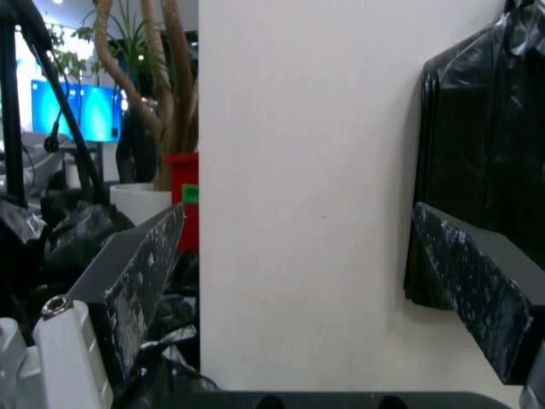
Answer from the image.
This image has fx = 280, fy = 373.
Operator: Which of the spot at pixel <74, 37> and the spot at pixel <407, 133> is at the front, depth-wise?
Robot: spot at pixel <407, 133>
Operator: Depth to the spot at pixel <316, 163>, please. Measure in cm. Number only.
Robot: 54.5
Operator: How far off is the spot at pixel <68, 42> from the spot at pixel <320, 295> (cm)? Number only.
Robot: 357.8
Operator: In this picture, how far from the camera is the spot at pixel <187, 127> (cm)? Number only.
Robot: 100.0
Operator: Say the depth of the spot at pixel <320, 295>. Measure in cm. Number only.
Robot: 56.0
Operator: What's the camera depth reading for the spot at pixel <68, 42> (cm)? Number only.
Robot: 294.1
